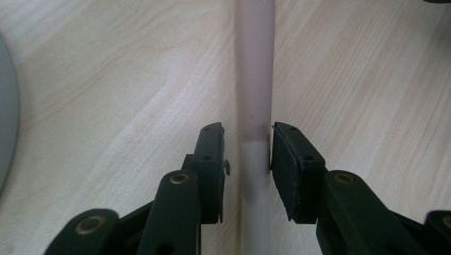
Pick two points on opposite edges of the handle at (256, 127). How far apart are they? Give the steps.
Physical span ≈ 1.3 cm
Edges: (239, 127), (270, 127)
Span in pixels = 270 − 239 = 31 px
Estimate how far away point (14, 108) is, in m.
0.102
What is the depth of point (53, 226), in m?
0.099
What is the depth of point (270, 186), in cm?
10.1
